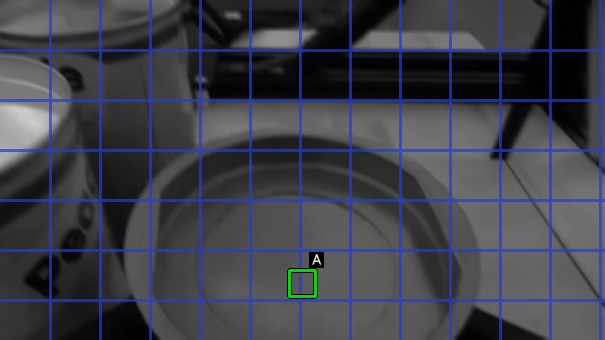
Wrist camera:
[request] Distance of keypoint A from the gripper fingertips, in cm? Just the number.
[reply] 3
